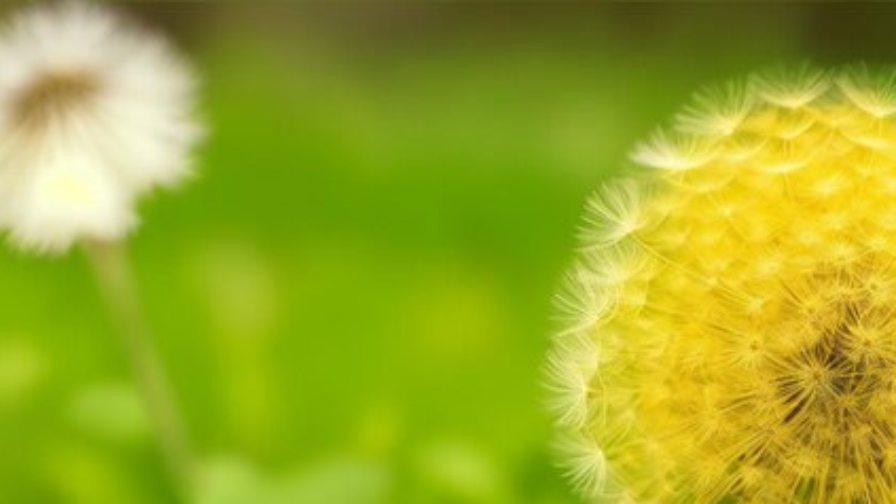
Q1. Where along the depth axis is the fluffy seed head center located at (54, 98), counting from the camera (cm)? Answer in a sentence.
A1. From the viewpoint of this photo, the fluffy seed head center located at (54, 98) is 45.6 cm away.

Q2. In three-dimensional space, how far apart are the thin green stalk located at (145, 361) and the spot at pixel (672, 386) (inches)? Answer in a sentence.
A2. The 3D distance between the thin green stalk located at (145, 361) and the spot at pixel (672, 386) comes to 4.7 in.

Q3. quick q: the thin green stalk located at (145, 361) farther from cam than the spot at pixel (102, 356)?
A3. No.

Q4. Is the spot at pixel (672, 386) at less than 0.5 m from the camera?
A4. Yes.

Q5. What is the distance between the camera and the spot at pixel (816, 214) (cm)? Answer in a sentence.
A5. From where the picture was taken, the spot at pixel (816, 214) is about 36.9 cm away.

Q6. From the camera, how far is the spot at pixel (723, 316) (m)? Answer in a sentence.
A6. The distance between the lens and the spot at pixel (723, 316) is 0.369 m.

